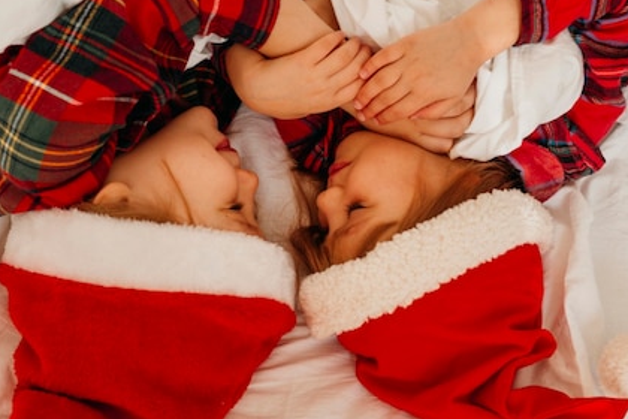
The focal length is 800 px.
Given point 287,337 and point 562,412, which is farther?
point 287,337

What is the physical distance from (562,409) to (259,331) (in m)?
0.33

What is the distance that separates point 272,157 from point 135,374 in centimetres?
39

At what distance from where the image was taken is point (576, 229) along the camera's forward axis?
1.00m

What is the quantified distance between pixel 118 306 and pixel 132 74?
27cm

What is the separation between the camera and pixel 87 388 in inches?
32.5

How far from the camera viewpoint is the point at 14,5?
866 millimetres

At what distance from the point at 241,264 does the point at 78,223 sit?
19 cm

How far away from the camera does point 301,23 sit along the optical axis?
100 cm

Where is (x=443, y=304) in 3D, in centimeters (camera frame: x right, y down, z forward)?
(15, 11, 90)

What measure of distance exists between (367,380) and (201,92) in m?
0.47

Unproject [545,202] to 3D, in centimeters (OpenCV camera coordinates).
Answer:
(31, -1, 107)

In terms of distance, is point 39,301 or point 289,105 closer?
point 39,301

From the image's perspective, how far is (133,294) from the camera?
87 cm

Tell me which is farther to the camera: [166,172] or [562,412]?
[166,172]

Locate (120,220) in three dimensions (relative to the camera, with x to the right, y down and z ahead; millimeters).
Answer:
(-216, 13, 887)

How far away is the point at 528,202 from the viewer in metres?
0.95

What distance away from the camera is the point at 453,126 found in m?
1.01

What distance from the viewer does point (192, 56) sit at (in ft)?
3.41

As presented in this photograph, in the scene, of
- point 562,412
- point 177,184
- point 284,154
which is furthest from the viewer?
point 284,154

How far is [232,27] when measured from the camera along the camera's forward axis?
3.18 ft

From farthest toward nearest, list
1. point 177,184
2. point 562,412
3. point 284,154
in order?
point 284,154
point 177,184
point 562,412

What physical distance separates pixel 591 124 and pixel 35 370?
76cm
